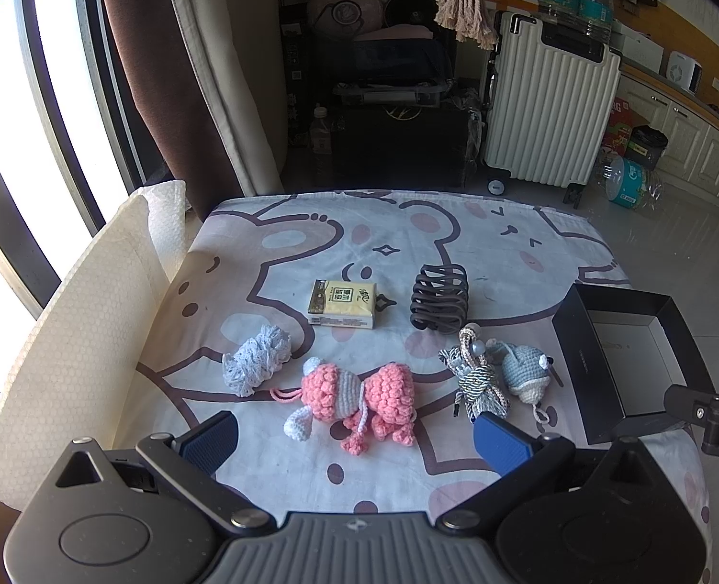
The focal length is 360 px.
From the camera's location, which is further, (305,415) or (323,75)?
(323,75)

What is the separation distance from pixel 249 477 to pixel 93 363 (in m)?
0.203

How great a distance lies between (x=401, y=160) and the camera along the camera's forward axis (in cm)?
85.6

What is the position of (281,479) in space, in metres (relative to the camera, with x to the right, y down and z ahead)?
(-0.072, 0.170, 0.288)

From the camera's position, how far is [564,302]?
0.391m

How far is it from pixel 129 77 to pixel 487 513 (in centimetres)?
56.3

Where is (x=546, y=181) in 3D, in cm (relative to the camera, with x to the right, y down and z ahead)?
(55.0, -34.3, 92.4)

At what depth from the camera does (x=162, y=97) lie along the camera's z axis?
1.273ft

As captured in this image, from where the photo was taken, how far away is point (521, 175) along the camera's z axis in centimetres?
92.6

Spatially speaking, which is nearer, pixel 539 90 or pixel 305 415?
pixel 305 415

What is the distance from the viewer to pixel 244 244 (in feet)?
1.717

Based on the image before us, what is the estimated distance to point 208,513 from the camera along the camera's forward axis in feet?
0.182

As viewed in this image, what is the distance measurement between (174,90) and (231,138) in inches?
4.95

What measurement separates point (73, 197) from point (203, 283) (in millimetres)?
247

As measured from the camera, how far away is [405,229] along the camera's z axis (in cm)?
54.1

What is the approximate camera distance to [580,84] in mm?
689

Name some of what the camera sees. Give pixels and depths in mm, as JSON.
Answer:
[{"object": "white foam sheet", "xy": [79, 345], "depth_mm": 274}, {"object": "pale blue yarn scrunchie", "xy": [257, 358], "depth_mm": 337}, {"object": "yellow tissue pack", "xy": [342, 304], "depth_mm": 398}, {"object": "blue crochet fish", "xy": [525, 372], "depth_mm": 322}, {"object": "pink crochet toy", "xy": [356, 399], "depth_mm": 310}]

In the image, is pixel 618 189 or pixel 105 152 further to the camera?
pixel 618 189
